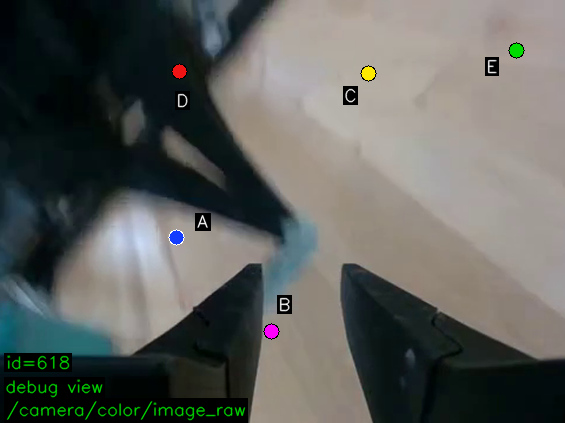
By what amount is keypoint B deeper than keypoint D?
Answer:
14.6 centimetres
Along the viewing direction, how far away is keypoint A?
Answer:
40.0 centimetres
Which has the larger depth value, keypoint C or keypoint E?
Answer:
Keypoint C
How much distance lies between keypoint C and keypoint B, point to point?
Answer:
21.3 centimetres
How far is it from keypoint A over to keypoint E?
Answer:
32.6 centimetres
